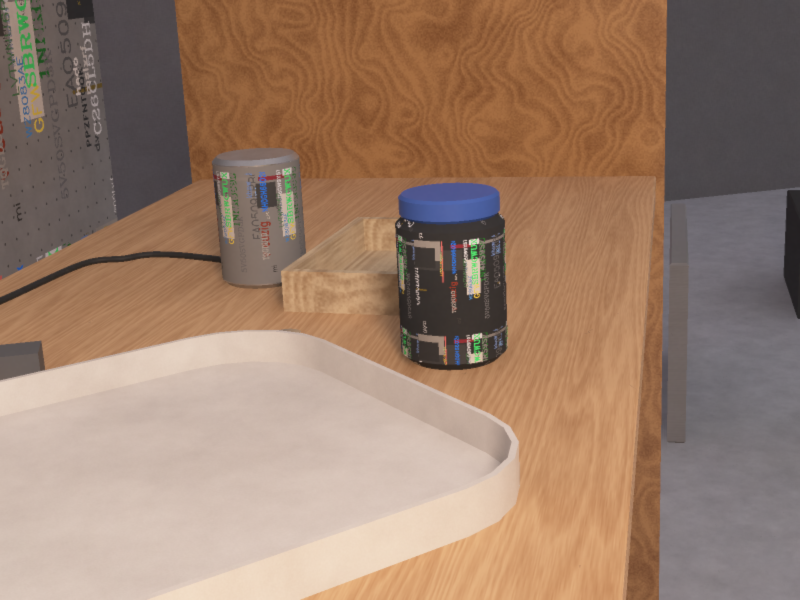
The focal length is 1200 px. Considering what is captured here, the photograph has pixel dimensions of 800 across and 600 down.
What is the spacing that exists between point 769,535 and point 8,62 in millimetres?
1449

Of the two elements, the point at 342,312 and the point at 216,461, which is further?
the point at 342,312

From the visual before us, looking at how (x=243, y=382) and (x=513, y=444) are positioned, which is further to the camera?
(x=243, y=382)

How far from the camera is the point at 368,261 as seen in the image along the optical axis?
1.083 metres

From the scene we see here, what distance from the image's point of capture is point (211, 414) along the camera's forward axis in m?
0.734

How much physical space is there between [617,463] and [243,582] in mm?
232

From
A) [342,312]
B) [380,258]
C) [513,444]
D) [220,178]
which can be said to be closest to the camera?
[513,444]

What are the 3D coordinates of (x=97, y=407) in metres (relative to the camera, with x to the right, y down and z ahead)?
(-0.190, 0.068, 0.755)

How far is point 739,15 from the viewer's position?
4624 mm

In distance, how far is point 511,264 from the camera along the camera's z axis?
3.480ft

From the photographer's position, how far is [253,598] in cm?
50.8

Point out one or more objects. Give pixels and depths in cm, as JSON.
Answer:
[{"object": "jar", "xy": [451, 275], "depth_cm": 77.5}]

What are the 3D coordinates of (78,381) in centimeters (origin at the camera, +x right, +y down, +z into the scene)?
(-20.7, 5.2, 77.3)

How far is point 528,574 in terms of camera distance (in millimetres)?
534

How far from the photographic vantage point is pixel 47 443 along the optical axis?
701 mm

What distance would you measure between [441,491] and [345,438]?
9.2 centimetres

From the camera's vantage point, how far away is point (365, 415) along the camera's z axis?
720 millimetres

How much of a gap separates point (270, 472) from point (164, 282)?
447mm
